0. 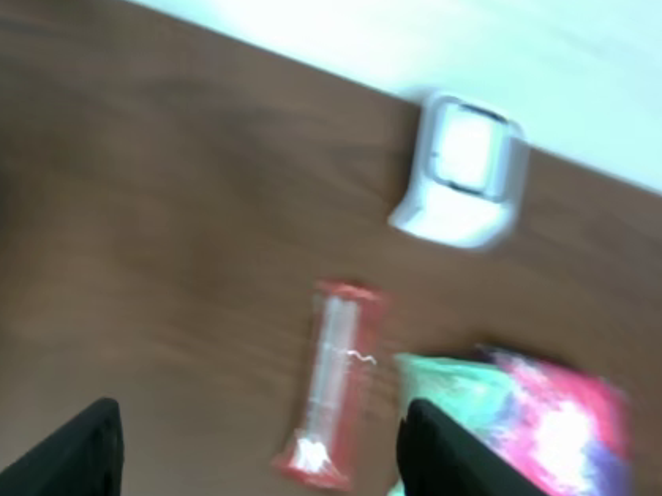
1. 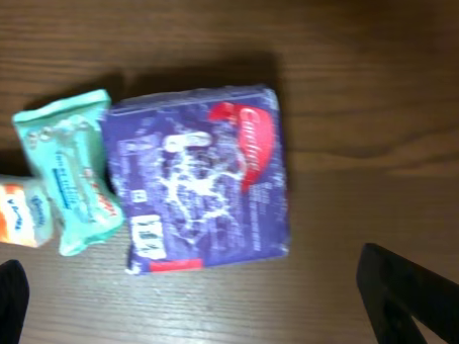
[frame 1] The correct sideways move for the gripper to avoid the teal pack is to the right.
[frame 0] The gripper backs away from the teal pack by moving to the left.
